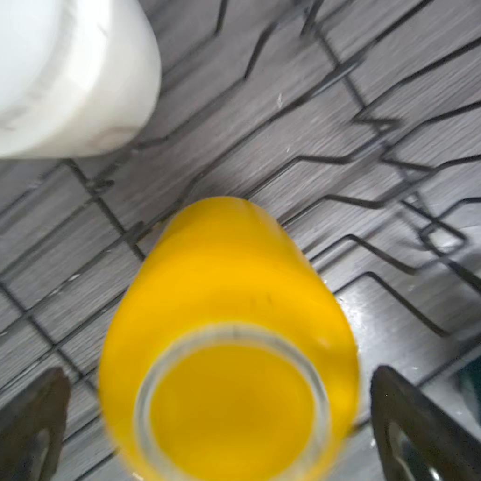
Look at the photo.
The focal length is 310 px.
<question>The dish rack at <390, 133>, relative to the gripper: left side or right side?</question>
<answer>right</answer>
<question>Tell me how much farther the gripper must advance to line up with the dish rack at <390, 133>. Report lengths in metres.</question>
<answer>0.127 m</answer>
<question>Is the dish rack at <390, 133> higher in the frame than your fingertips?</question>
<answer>yes</answer>
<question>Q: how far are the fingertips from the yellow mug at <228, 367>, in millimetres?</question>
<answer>27 mm</answer>
